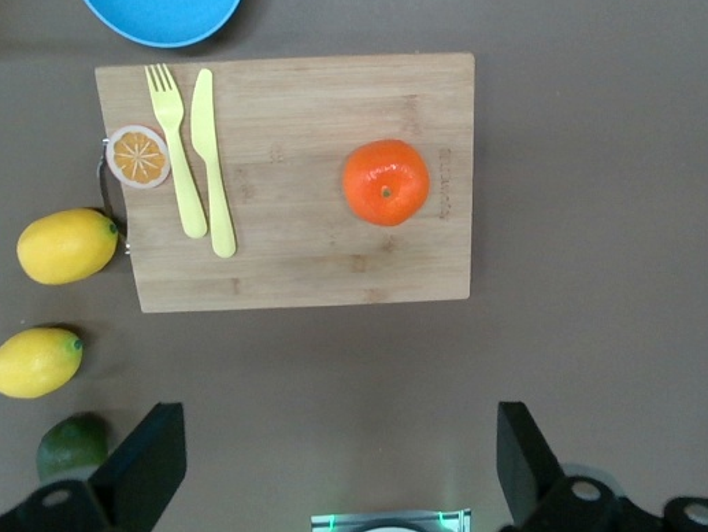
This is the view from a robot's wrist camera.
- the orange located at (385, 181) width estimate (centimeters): 7.1
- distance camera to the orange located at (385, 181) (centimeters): 43.5
